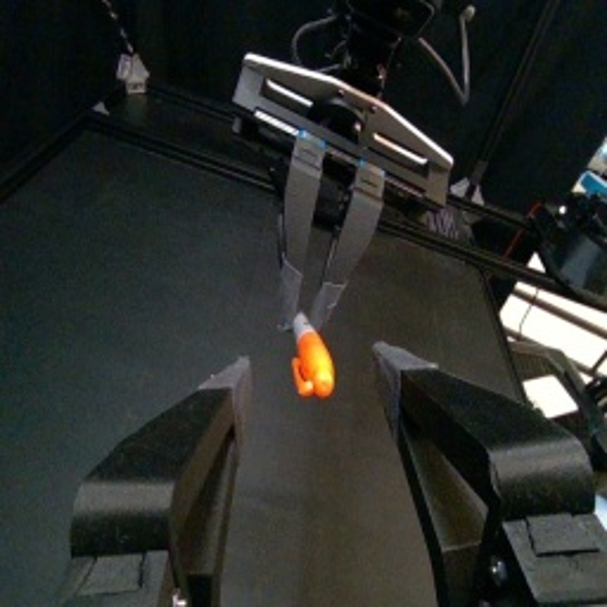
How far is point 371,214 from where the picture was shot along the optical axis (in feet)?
0.721

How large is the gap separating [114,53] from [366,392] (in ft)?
2.306

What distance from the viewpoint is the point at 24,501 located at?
30.5 cm

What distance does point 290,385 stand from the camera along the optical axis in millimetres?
443

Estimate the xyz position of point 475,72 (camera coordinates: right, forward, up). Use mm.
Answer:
(342, 730, 351)

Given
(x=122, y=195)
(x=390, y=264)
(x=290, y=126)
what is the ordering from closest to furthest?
(x=290, y=126) < (x=122, y=195) < (x=390, y=264)

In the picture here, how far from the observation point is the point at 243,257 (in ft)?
1.826

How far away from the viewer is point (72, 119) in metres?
0.637

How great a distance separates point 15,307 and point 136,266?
0.135m

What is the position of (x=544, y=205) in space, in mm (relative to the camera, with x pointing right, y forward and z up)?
(552, 842, 177)

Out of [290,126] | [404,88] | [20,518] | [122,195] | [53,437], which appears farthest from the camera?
[404,88]

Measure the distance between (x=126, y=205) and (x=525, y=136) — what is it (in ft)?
2.589

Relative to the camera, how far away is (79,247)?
48.3 cm

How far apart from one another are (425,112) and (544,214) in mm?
324

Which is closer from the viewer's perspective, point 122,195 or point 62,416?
point 62,416

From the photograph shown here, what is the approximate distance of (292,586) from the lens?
0.319 meters

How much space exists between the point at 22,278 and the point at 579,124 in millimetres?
993

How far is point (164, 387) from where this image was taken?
39.8cm

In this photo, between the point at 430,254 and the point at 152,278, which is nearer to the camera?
the point at 152,278

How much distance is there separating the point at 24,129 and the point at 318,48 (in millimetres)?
532

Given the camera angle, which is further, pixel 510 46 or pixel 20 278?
pixel 510 46

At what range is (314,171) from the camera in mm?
211

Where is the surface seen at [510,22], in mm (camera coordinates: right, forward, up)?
(387, 684, 399)
